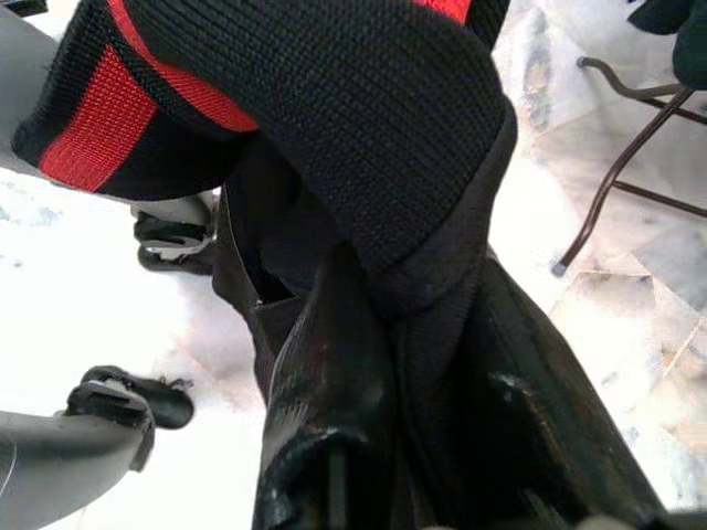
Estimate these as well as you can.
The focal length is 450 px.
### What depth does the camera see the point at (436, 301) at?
5.9cm

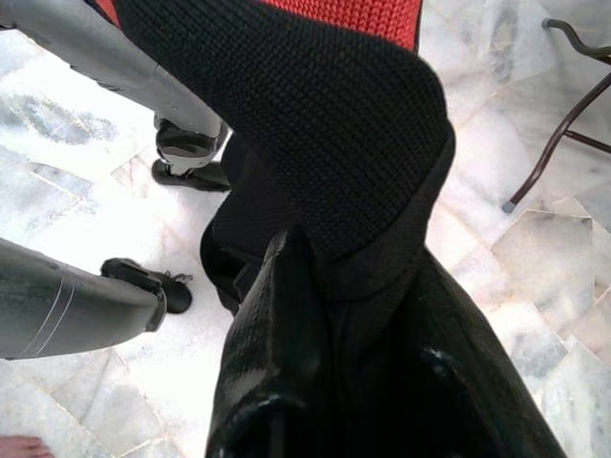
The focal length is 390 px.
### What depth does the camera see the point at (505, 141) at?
101.0cm

